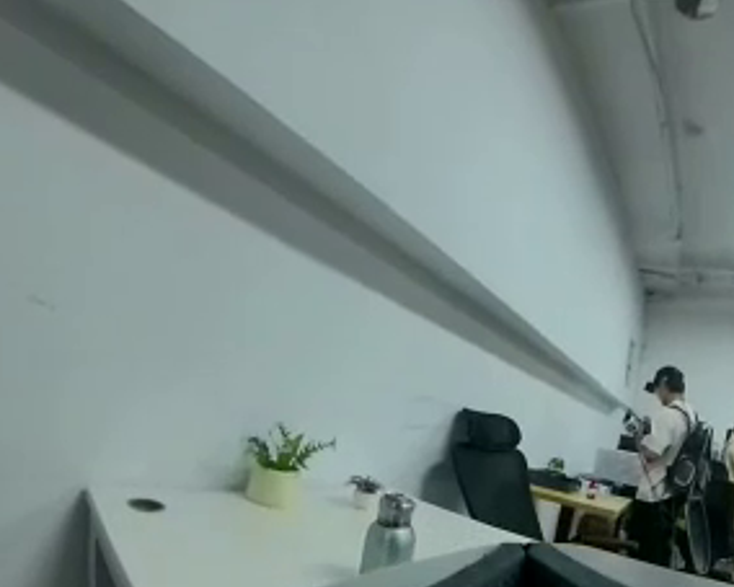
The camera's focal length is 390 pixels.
How far into the scene is the spot at (525, 86), counting from the camera in mm? Leave out the unit. Answer: 1478
Which is farther away in this picture, the spot at (394, 311) or the spot at (298, 461)? Answer: spot at (394, 311)
depth of the spot at (298, 376)
Answer in mm. Leave out the unit. Answer: 992
